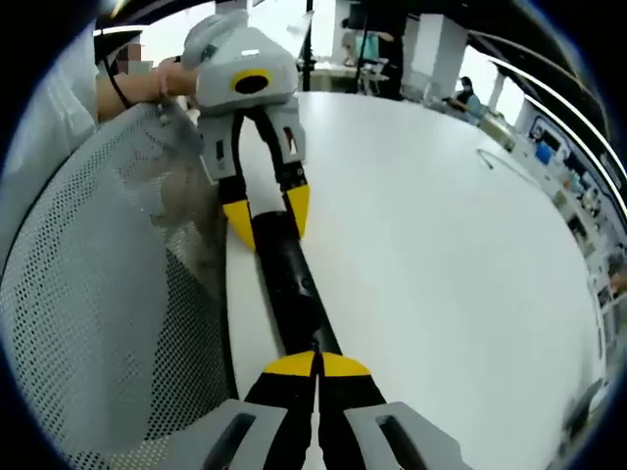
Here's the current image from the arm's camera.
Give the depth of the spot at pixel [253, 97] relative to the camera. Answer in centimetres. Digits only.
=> 11.4
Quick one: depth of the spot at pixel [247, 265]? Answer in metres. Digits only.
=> 0.177
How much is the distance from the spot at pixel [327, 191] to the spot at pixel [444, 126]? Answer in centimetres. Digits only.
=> 62.9
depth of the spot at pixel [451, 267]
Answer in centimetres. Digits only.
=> 18.9
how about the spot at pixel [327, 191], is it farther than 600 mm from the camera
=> no
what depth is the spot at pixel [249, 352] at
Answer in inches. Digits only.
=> 5.3
